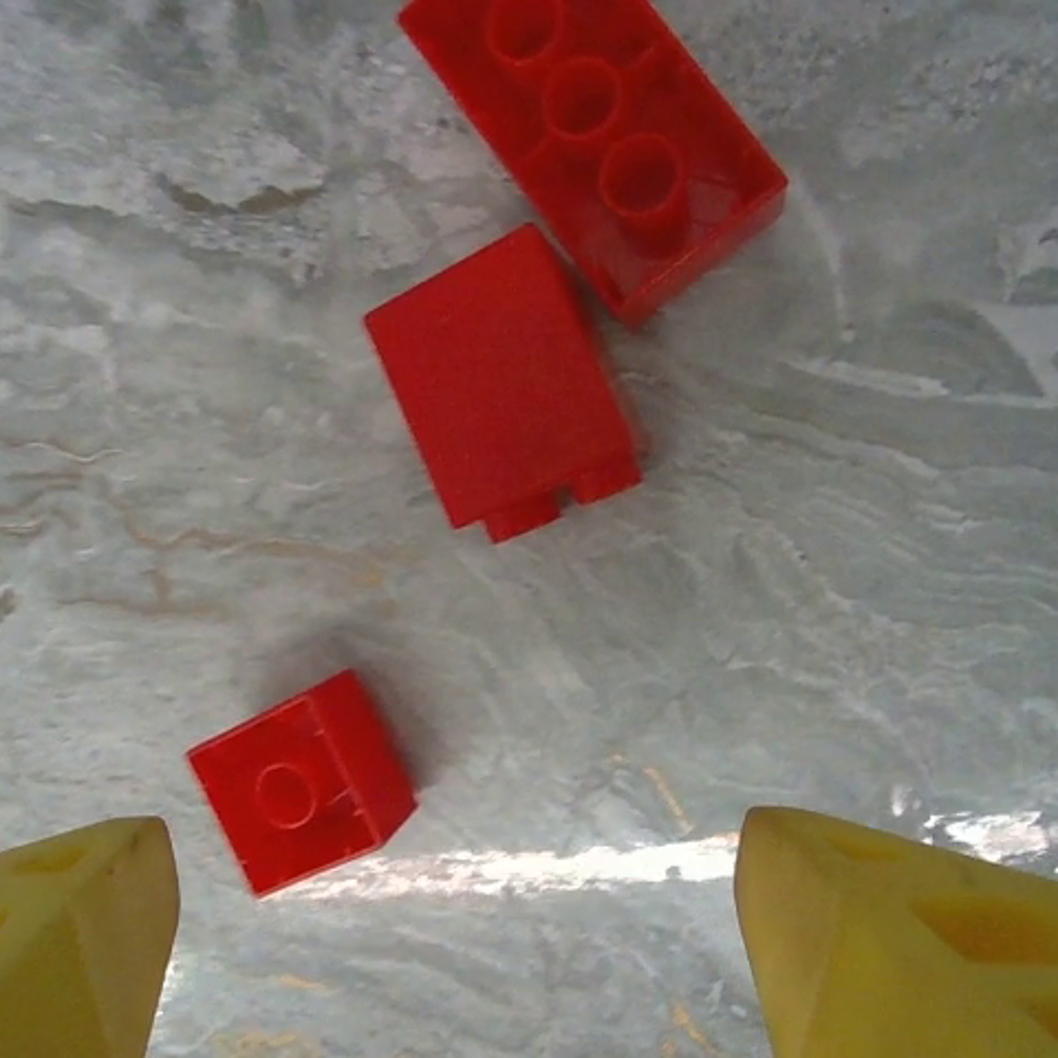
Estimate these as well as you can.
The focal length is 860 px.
[request] The small red brick — how wide is it in reality?
A. 37 millimeters
B. 62 millimeters
[reply] A
[request] Say the depth of the small red brick.
A. 686 millimeters
B. 334 millimeters
C. 79 millimeters
D. 163 millimeters
[reply] D
